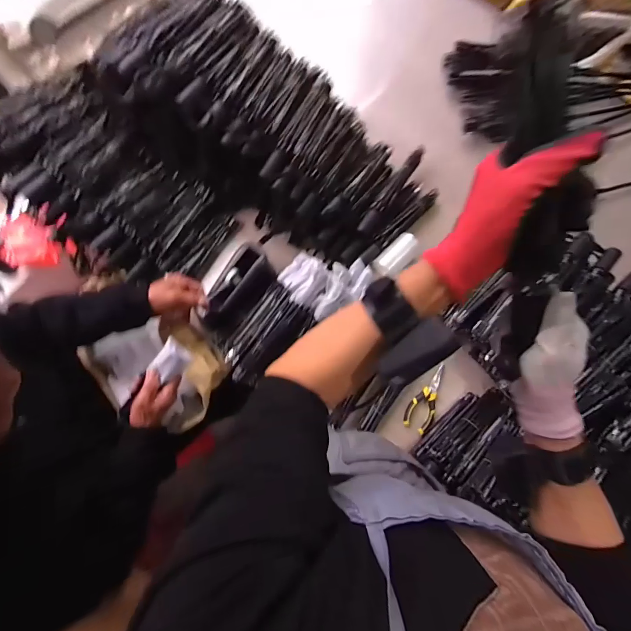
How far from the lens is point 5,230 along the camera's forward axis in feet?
3.81

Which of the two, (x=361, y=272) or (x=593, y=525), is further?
(x=361, y=272)

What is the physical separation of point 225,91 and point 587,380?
33.32 inches

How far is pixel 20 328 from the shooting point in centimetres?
54.3

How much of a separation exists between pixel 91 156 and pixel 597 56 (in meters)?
1.46

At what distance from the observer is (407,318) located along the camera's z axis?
0.974 feet

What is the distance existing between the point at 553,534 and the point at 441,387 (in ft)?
1.38

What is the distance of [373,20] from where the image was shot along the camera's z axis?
111.0 centimetres

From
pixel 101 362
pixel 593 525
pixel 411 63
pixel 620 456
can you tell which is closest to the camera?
pixel 593 525

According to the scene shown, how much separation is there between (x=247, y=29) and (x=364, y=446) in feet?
2.56

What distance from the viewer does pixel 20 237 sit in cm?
118.8

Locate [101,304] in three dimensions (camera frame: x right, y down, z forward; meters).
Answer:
(-0.408, -0.021, 0.665)

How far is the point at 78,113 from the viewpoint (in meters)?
0.71

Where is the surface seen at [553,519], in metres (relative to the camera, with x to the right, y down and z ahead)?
(0.243, 0.208, 0.357)

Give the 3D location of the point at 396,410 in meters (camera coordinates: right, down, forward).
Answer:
(0.176, 0.207, 0.758)

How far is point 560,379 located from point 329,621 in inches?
10.79

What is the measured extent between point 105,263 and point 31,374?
0.997 ft

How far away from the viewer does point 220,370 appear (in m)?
0.76

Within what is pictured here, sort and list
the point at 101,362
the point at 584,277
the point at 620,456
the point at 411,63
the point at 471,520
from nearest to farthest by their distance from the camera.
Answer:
the point at 471,520 → the point at 620,456 → the point at 584,277 → the point at 101,362 → the point at 411,63

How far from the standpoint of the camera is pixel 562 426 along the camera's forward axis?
32.7 centimetres

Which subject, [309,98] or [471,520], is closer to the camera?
[471,520]

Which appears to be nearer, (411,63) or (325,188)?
(325,188)

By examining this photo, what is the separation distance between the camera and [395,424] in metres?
0.75
